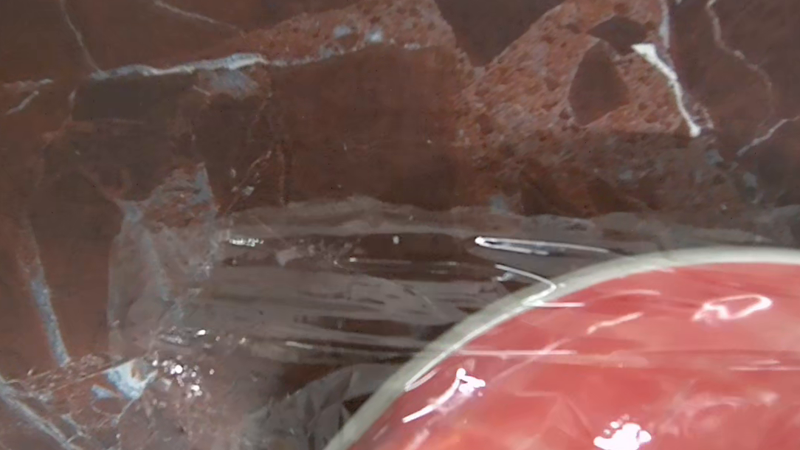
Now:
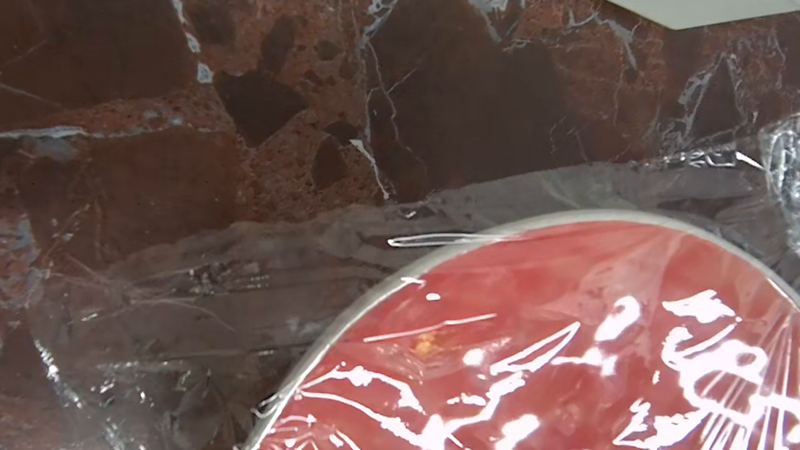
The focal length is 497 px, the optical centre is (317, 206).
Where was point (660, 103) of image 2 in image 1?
out of view
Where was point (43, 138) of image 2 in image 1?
[219, 70]
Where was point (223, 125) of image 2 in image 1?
[438, 38]
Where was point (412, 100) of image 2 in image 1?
out of view
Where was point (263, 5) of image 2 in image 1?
out of view
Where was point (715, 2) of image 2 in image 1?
out of view
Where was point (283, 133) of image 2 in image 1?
[525, 42]
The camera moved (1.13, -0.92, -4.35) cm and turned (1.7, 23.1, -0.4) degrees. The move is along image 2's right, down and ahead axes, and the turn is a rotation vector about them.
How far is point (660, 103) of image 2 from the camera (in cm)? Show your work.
Match in image 1: out of view, so can't triangulate
Depth by eye ≈ 25.7 cm
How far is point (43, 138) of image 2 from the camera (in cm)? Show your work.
Match in image 1: (219, 70)
Lens distortion: small, but non-square pixels can throw off triangulation
Depth by eye ≈ 14.7 cm
